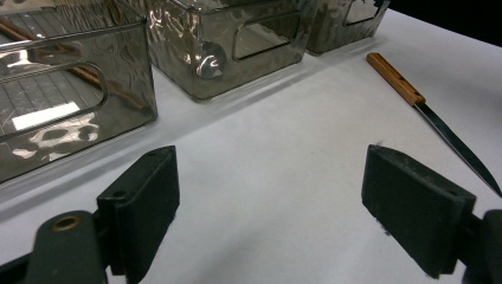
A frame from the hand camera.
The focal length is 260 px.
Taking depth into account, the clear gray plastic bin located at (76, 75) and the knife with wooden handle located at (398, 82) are 31.8 cm apart.
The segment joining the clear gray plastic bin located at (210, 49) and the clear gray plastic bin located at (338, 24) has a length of 18.5 cm.
